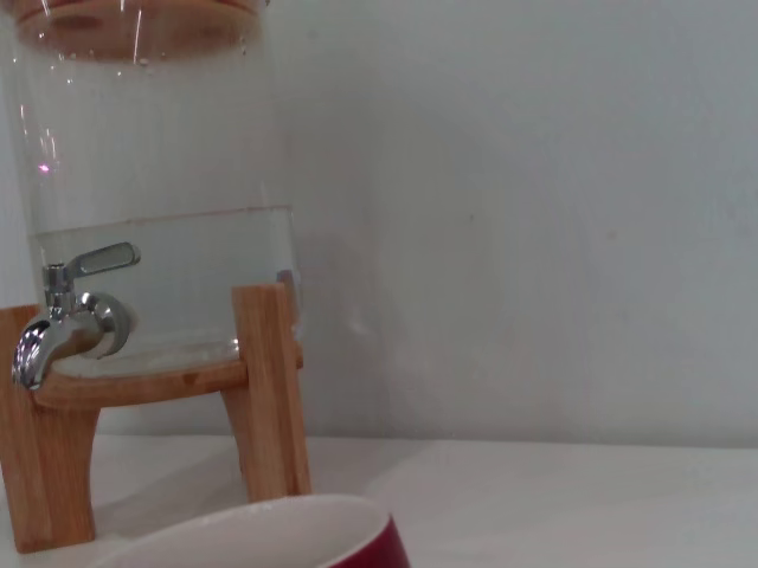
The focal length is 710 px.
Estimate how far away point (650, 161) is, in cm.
46.3
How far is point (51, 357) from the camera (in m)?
0.333
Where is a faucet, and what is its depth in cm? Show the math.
Position in the image: (65, 312)
Opposite edges: (47, 304), (130, 333)
Apparent size = sqrt((130 - 47)**2 + (333 - 304)**2) = 88 px
True size ~ 4.2 cm
Distance = focal length * true size / apparent size = 710 * 4.2 / 88 = 33.9 cm
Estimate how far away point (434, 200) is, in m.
0.514
